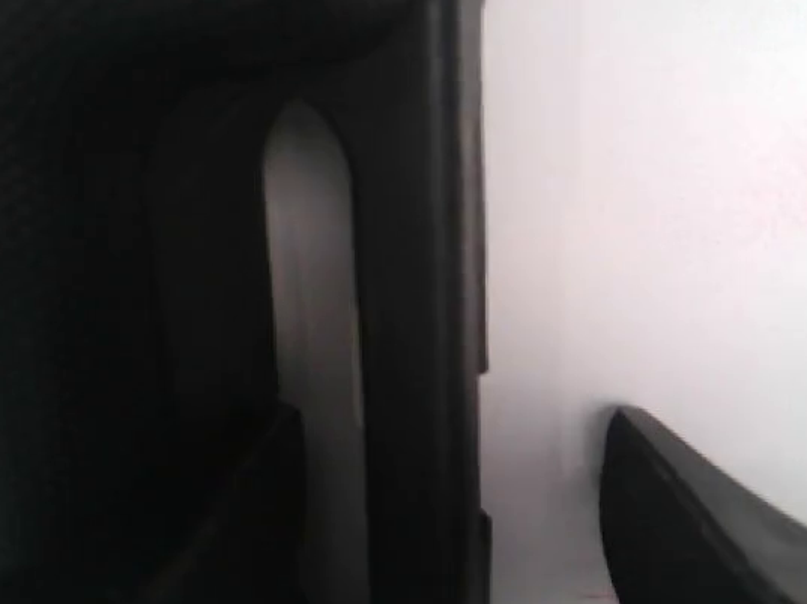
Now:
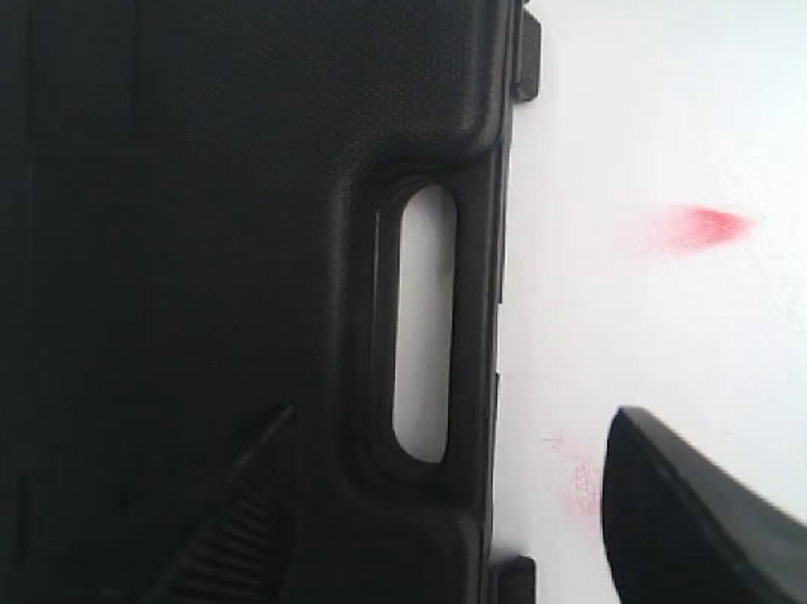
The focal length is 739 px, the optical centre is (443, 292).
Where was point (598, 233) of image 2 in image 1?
[709, 174]
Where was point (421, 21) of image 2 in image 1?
out of view
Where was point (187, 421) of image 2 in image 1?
out of view
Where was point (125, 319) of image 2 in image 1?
out of view
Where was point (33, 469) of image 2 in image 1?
out of view
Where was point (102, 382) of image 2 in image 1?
out of view
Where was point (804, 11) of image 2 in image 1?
out of view
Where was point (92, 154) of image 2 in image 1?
out of view
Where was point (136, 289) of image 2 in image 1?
out of view
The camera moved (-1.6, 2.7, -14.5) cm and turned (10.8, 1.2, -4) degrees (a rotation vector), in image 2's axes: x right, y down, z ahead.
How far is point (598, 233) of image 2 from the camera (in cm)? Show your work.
Same point in image 1: (709, 174)
Lens distortion: small
Without the rotation = (709, 174) rotated by (-10.8, -1.2, 4) degrees = (692, 332)
Disparity in y = 332 - 233 = 99 px
Pixels from centre = 332 - 292 = 40 px
Depth = (focal length * move down - pixels from centre * move ahead) / disparity = (739 * 2.7 - 40 * (-14.5)) / 99 = (1995.3 - (-580)) / 99 = 2575.3 / 99 = 26.0 cm
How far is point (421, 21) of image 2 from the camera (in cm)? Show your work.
Same point in image 1: out of view, so can't triangulate
Depth by eye ≈ 21.0 cm
